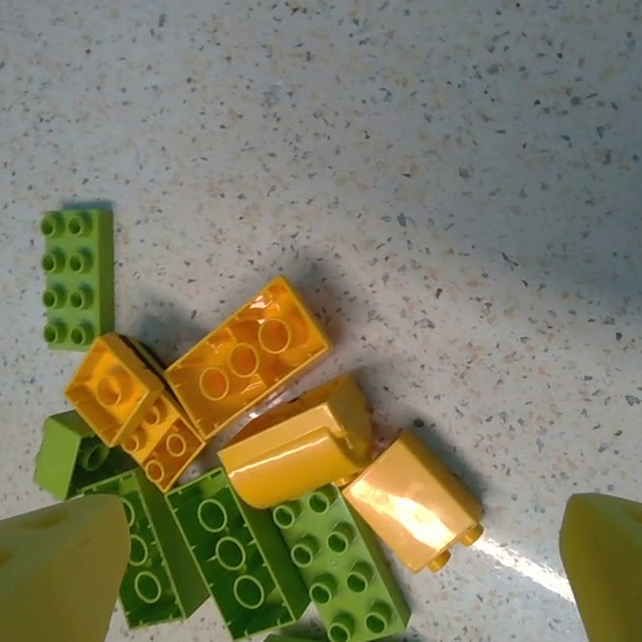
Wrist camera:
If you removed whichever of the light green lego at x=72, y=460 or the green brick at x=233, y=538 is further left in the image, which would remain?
the green brick
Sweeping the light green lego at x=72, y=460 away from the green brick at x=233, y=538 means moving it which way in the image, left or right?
left
